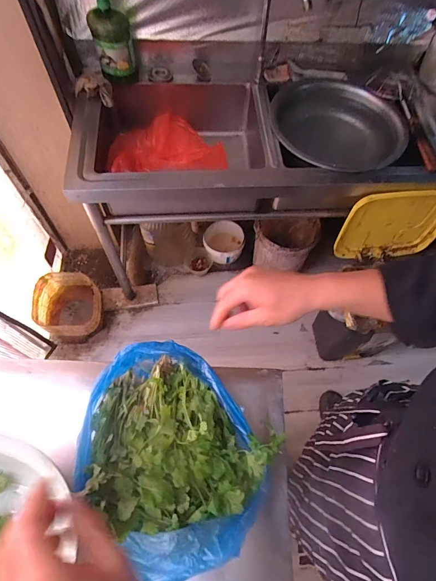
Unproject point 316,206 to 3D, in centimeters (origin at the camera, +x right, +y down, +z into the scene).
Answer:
(33.5, -28.3, 113.5)

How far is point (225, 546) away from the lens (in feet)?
1.28

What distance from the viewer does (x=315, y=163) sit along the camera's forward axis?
1009 millimetres

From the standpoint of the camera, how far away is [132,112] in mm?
1288

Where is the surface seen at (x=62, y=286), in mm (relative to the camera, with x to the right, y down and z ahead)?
(-699, -15, 1514)

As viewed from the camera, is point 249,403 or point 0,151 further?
point 0,151

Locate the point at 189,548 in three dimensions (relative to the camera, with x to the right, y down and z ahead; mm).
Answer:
(-33, 301, 379)

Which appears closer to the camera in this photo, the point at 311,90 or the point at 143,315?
the point at 311,90

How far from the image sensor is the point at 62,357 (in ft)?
4.78

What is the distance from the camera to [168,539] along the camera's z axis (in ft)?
1.24

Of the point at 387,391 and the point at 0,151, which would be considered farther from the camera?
the point at 0,151

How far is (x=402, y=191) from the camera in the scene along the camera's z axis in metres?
1.04

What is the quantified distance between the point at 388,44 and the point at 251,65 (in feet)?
1.78

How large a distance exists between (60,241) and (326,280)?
4.973 feet

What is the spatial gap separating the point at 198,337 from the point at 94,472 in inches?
43.46

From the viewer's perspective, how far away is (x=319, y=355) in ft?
4.96

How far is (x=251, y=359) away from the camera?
4.832ft

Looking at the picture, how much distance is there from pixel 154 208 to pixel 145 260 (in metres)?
0.61

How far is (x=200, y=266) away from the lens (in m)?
1.67

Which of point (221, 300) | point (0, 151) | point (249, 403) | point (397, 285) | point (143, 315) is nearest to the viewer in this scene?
point (397, 285)

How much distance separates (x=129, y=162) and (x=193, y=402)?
0.82 metres

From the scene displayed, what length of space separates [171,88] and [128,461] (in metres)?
1.20

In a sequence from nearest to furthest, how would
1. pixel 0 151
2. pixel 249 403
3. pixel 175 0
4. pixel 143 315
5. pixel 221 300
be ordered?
pixel 221 300 < pixel 249 403 < pixel 175 0 < pixel 0 151 < pixel 143 315
